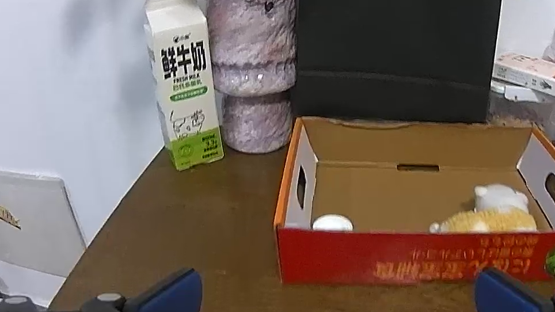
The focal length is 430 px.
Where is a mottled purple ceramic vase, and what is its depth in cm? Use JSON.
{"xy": [249, 21], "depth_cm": 50.3}
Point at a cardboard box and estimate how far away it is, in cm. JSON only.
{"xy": [396, 179], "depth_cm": 55.8}
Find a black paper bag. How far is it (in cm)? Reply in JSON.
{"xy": [399, 3], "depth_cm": 49.4}
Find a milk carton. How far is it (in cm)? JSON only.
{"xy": [175, 29], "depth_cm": 48.2}
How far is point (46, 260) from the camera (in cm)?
94.8
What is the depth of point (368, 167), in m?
0.581
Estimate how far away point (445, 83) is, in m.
0.535
